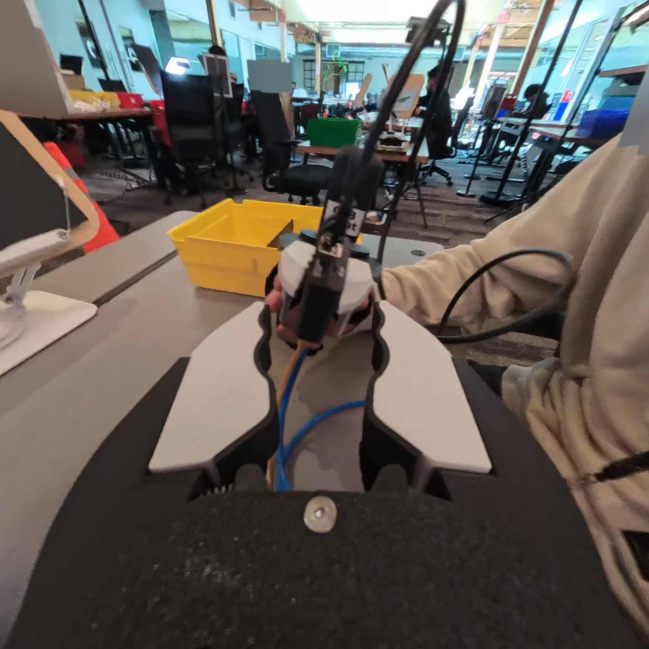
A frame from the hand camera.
extra depth of pixel <615, 112> over pixel <487, 290>: 158.1 cm
the table at <105, 351> range from camera: 37.7 cm
depth offset pixel <559, 69> relative to pixel <204, 160>: 168.2 cm
farther item, pixel <395, 365> vs pixel <522, 437>: pixel <395, 365>
distance from camera to pixel <437, 62>: 348.8 cm
